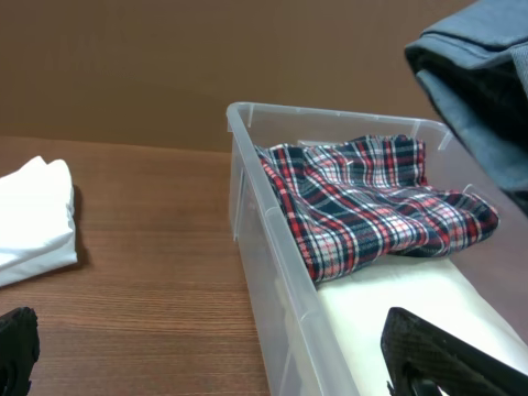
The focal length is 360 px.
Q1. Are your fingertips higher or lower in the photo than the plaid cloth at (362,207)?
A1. Lower.

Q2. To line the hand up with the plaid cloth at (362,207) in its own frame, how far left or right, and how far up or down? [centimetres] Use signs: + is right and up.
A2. 13.1, -7.2

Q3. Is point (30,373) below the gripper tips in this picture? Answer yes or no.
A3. Yes.

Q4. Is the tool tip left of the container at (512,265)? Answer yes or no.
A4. Yes.

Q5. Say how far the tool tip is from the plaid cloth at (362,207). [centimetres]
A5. 25.7

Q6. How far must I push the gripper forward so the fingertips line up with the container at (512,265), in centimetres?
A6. 19.4

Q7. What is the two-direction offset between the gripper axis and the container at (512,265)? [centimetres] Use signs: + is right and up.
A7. 27.3, -12.5

